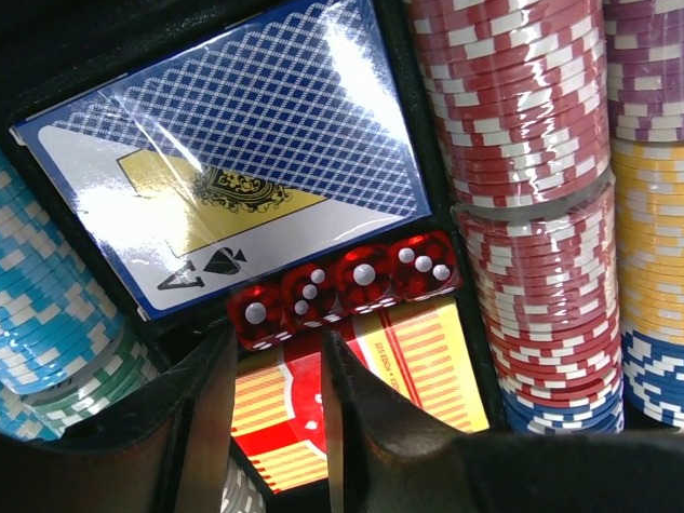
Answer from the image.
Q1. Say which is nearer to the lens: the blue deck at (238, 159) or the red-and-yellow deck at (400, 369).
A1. The blue deck

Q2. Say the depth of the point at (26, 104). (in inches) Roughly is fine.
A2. 4 inches

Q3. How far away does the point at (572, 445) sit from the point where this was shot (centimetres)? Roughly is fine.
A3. 3 centimetres

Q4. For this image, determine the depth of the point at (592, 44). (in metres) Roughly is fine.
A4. 0.10 metres

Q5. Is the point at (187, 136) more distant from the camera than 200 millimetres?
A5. No

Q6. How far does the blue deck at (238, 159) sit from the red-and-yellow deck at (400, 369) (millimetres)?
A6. 91 millimetres

